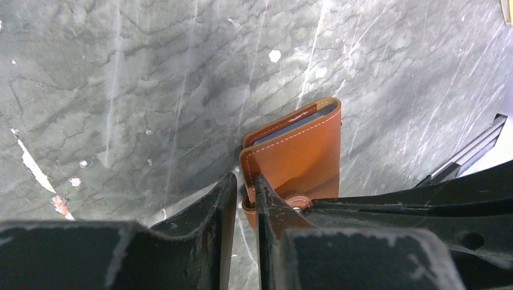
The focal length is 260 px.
Should the jaws be shifted right to match up with the grey credit card?
=> yep
How far ahead of the fingertips is the grey credit card, measured along the gripper's pointing direction? [cm] Roughly is fine.
=> I'd say 4 centimeters.
camera to the brown card holder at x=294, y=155 distance pls
[cm] Roughly is fine.
=> Around 16 centimeters.
